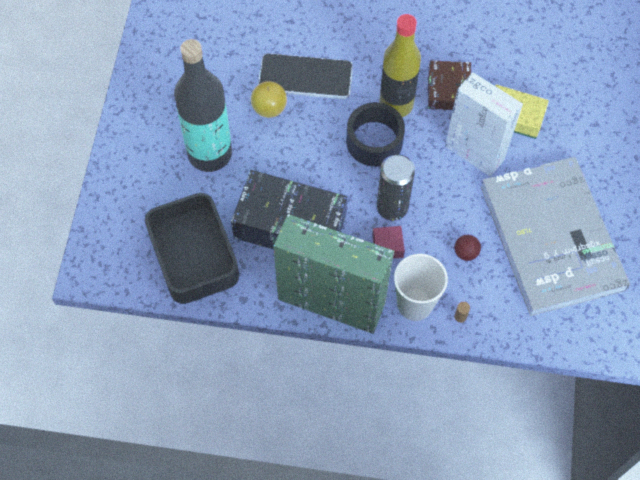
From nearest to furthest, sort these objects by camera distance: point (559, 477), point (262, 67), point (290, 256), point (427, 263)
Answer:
1. point (290, 256)
2. point (427, 263)
3. point (262, 67)
4. point (559, 477)

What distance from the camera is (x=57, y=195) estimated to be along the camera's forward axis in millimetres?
2833

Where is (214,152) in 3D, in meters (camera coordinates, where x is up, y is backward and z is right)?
(0.141, -1.738, -0.170)

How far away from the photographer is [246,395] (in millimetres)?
2608

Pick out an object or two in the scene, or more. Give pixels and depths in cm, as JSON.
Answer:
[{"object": "book", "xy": [554, 236], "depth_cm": 171.6}]

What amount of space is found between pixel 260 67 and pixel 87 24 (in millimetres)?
1353

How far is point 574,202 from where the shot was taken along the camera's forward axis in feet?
5.713

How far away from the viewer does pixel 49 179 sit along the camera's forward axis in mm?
2853

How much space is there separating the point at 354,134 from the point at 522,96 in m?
0.296

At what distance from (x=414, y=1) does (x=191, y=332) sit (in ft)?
3.616

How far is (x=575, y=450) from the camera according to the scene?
2516 millimetres

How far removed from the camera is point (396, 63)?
5.584 ft

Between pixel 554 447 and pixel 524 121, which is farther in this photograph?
pixel 554 447

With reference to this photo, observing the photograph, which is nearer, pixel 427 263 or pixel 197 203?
pixel 427 263

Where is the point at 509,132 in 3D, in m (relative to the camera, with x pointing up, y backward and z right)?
(0.169, -1.693, 0.298)

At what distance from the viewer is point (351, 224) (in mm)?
1752

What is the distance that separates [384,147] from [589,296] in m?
0.403

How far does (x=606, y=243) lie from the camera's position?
1711 mm
